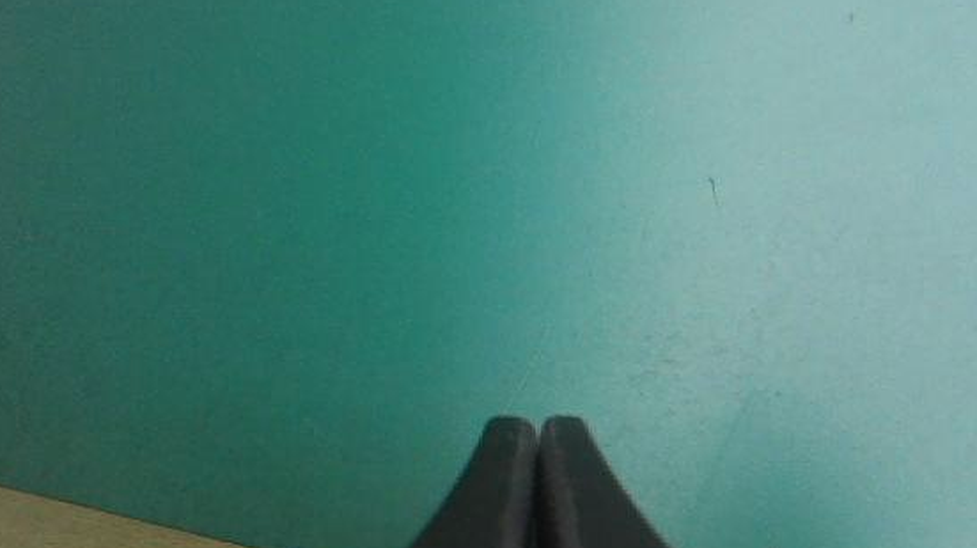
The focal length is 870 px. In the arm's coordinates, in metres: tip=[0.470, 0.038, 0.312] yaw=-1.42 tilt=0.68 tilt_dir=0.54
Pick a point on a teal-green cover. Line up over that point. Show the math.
Teal-green cover: at (492, 130)
Spot straight below the gripper: (695, 484)
Offset right in the picture ≈ -0.086 m
Offset up in the picture ≈ 0.153 m
Picture right, in the arm's axes = (cos(yaw), sin(yaw)) = (cos(-1.42), sin(-1.42)) = (0.150, -0.989)
Picture up, in the arm's axes = (-sin(yaw), cos(yaw)) = (0.989, 0.150)
Move = offset right * picture right + offset up * picture up = -0.086 * (0.150, -0.989) + 0.153 * (0.989, 0.150) = (0.138, 0.108) m
Target = tip + move = (0.470, 0.038) + (0.138, 0.108) = (0.608, 0.146) m
Length of the move = sqrt(0.138^2 + 0.108^2) = 0.175 m
Lined up to begin with (within 0.02 m)? 0.175 >= 0.02, so no
